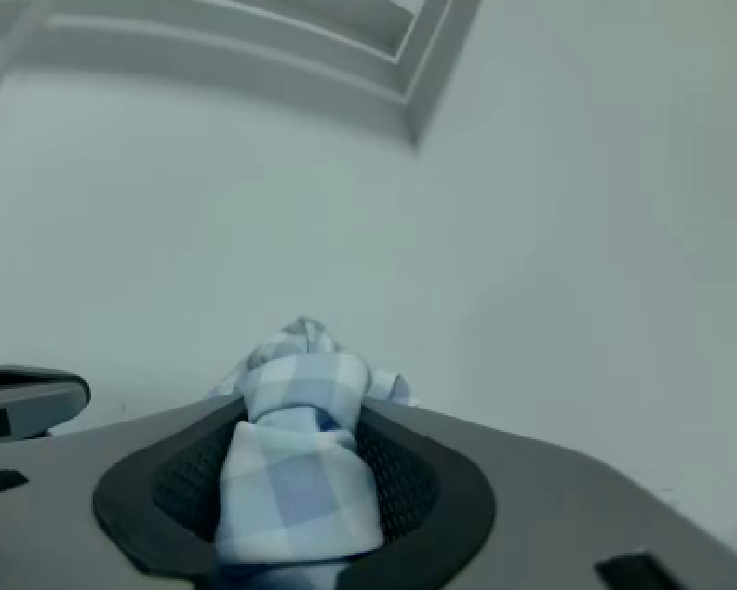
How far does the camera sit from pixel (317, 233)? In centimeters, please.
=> 47.7 centimeters from the camera.
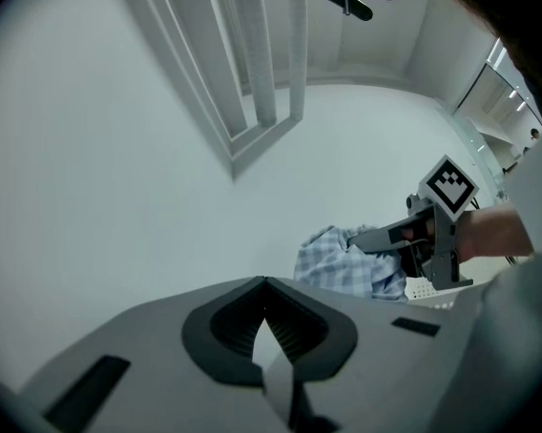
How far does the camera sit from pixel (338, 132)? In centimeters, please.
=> 82.0 centimeters from the camera.
